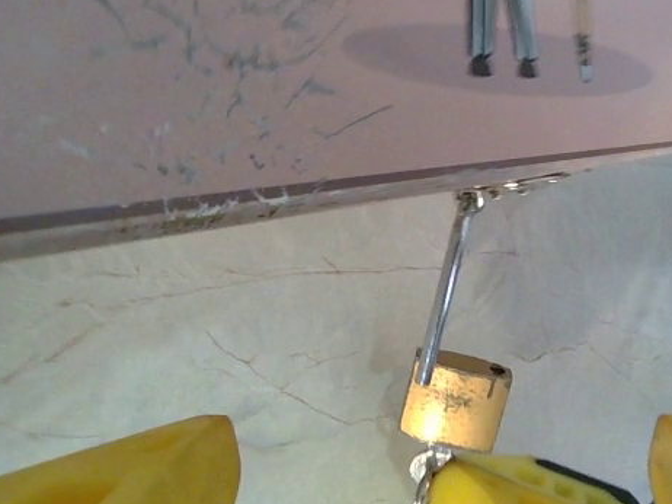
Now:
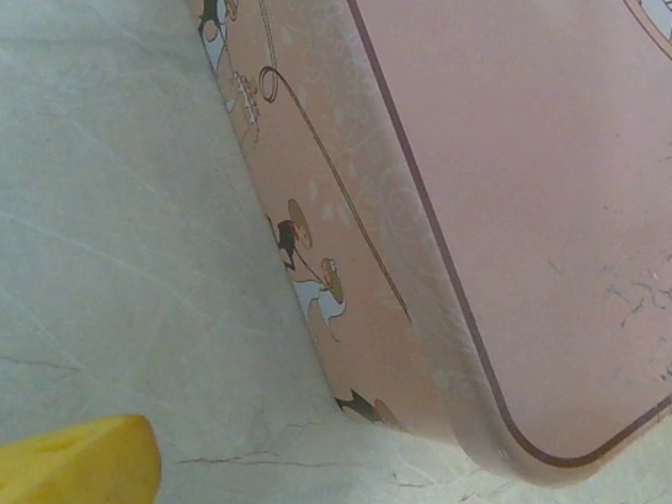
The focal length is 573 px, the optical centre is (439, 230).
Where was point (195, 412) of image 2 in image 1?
out of view
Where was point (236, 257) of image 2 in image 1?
out of view
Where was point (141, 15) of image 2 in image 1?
out of view
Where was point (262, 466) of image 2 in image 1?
out of view
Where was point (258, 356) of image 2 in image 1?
out of view
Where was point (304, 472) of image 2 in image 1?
out of view
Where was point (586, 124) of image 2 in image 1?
out of view
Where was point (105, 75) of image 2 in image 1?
out of view
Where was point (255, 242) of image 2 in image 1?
out of view
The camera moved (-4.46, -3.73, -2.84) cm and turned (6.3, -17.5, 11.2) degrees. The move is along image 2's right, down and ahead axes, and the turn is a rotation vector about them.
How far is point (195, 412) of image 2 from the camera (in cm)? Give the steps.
Match in image 1: out of view, so can't triangulate
Depth by eye ≈ 14.2 cm
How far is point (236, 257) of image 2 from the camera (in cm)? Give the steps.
Match in image 1: out of view, so can't triangulate
Depth by eye ≈ 15.4 cm
